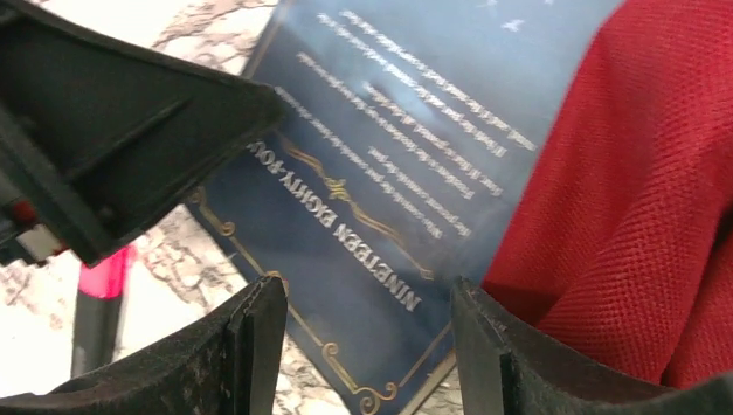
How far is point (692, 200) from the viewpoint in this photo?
10.4cm

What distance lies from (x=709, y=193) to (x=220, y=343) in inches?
4.11

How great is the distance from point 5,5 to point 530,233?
0.146 m

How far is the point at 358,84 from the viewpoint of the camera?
0.616ft

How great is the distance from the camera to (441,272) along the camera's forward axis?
0.557 ft

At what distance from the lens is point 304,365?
0.226 metres

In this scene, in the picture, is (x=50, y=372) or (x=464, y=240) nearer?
(x=464, y=240)

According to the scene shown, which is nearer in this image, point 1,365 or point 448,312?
point 448,312

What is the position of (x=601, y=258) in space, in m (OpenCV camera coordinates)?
(0.053, 0.012, 0.112)

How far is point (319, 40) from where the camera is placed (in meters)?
0.197

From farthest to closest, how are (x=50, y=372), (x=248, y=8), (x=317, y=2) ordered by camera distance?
(x=50, y=372), (x=248, y=8), (x=317, y=2)

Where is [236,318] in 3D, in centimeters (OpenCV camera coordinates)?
(-2.8, 2.4, 10.9)

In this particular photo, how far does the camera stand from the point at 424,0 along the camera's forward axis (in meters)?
0.174

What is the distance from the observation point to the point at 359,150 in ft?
0.612

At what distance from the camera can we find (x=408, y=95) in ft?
0.581

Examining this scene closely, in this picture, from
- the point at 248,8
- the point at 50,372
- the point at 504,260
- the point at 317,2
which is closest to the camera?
the point at 504,260

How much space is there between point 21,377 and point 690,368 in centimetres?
39.2

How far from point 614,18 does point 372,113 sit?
8.4 cm

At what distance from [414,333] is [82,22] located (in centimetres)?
27.0

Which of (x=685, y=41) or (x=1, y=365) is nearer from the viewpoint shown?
(x=685, y=41)

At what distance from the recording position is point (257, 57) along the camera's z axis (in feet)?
0.704

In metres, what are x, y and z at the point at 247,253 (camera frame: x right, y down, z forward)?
(-0.050, 0.019, 0.215)

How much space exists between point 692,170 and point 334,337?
5.16 inches
